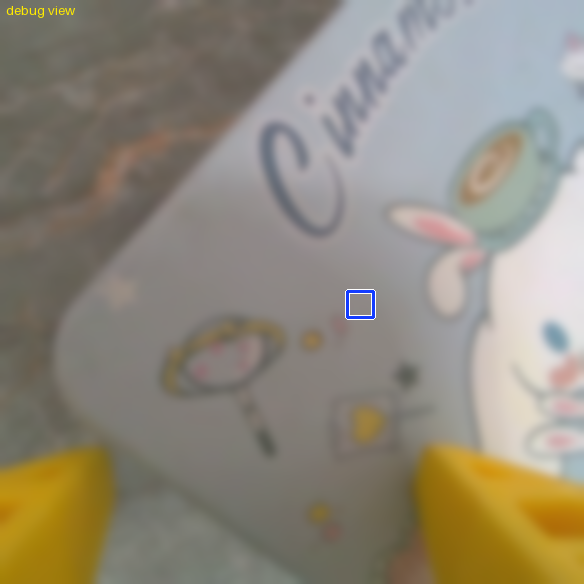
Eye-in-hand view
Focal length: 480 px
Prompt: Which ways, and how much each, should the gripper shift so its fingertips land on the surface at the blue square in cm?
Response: right 1.8 cm; up 3.0 cm; forward 1.2 cm

